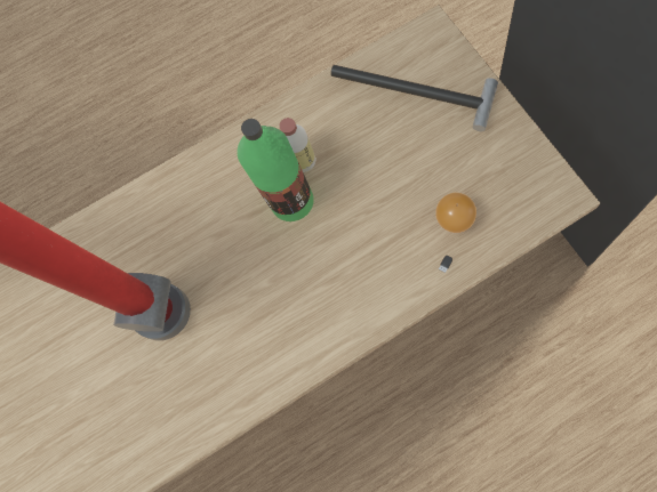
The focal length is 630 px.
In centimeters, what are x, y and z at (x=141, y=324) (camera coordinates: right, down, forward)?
(-31.5, 13.3, 109.8)

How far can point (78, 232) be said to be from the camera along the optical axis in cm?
131.2

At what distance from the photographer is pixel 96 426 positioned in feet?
3.897

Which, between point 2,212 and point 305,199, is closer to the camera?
point 2,212

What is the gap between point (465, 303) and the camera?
2.063 m

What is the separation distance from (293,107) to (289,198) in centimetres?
27.5

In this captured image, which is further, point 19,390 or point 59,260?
point 19,390

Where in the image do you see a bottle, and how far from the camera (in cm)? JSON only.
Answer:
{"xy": [298, 143], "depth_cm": 117.3}

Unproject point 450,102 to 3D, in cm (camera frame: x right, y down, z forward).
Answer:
(25.0, -29.4, 126.1)

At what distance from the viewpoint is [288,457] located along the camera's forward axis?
6.583ft

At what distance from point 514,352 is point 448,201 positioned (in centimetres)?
102.3

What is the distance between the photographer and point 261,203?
127.1 centimetres

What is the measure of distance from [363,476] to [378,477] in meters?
0.046

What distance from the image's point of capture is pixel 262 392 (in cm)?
116.0

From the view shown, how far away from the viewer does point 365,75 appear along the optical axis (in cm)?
129.5

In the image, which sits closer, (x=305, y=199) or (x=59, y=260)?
(x=59, y=260)

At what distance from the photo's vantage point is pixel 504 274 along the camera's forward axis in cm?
207.1

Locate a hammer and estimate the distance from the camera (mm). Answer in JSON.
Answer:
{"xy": [427, 91], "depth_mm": 1265}

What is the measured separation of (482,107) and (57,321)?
0.929 m
